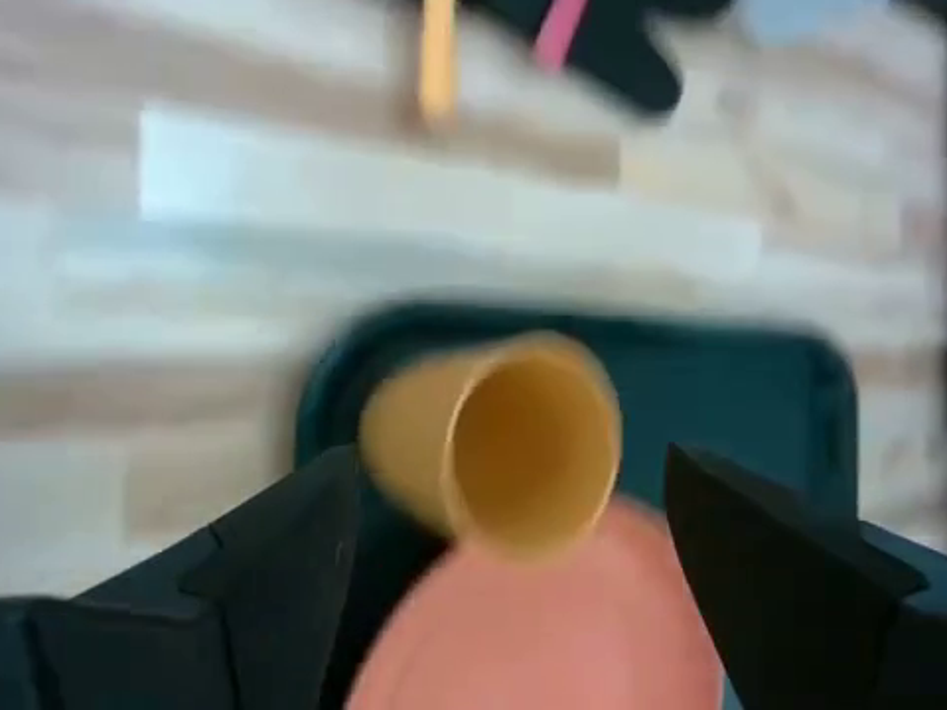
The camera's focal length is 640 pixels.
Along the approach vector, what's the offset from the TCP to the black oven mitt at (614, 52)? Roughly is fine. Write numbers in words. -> thirty-two centimetres
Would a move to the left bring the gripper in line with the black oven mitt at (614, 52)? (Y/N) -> N
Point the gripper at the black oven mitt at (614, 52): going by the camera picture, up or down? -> up
